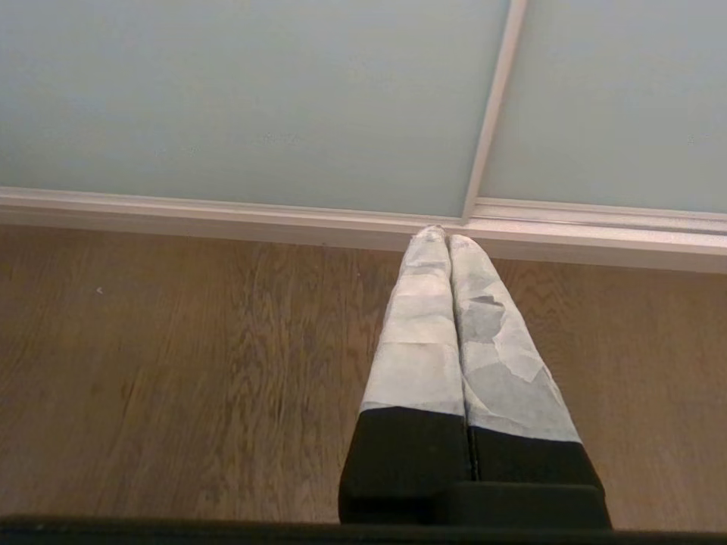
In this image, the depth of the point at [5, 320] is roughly 76.9 centimeters.
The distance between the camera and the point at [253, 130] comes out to 60.8 centimeters.
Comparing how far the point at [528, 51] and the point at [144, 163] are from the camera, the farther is the point at [144, 163].
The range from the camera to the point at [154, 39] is 50.6 centimeters.
